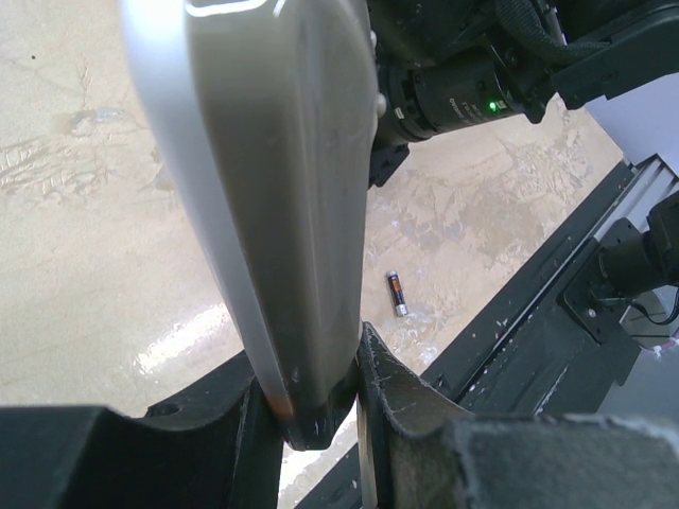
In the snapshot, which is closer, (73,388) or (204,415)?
(204,415)

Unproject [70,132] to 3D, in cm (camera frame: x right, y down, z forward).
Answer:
(-22.5, -10.3, 33.3)

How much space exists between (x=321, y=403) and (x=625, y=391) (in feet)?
1.524

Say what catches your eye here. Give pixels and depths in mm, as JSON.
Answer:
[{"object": "remote control", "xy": [281, 191], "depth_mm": 56}]

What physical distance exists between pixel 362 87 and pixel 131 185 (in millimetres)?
326

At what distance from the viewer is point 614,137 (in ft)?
2.203

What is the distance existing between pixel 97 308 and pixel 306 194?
293 millimetres

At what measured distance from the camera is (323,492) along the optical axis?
301 mm

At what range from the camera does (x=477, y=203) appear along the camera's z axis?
475 millimetres

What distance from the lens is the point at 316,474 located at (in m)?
0.305

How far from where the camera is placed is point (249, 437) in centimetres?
7.3

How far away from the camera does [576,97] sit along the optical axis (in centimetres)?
19.3

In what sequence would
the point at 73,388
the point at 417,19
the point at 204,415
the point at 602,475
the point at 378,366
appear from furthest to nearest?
the point at 73,388 → the point at 417,19 → the point at 378,366 → the point at 204,415 → the point at 602,475

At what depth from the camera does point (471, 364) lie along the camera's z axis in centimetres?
39.0

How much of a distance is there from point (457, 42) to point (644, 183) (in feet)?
1.928

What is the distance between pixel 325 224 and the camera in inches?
2.75

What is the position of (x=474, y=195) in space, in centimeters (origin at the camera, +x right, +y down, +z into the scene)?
(14.9, -7.2, 47.8)

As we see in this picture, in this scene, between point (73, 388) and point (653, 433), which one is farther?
point (73, 388)
